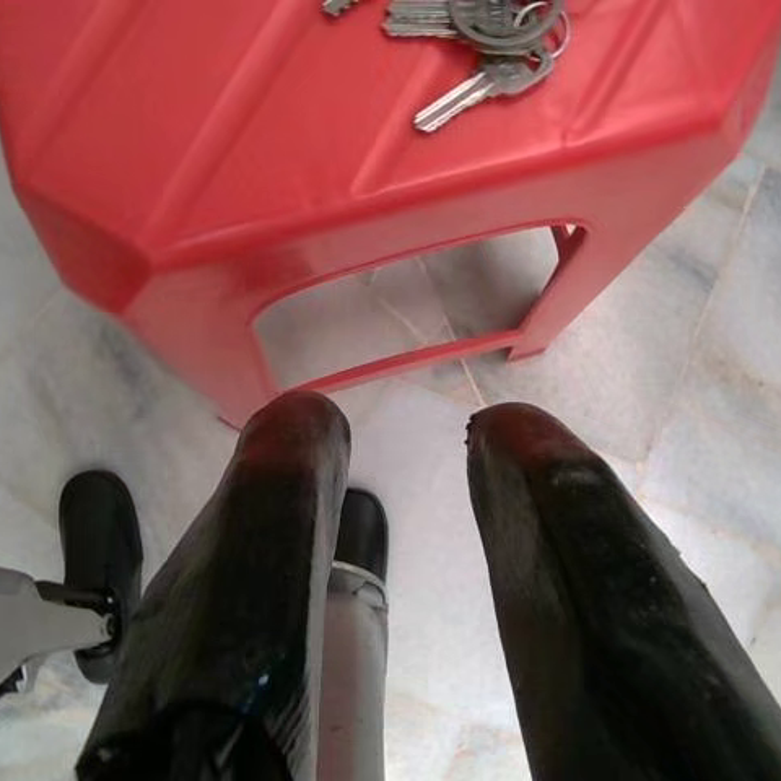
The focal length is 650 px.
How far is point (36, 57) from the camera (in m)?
0.20
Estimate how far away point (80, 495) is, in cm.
59.6
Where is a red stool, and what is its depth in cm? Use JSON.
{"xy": [218, 158], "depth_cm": 19.8}
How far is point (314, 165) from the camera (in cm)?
19.8
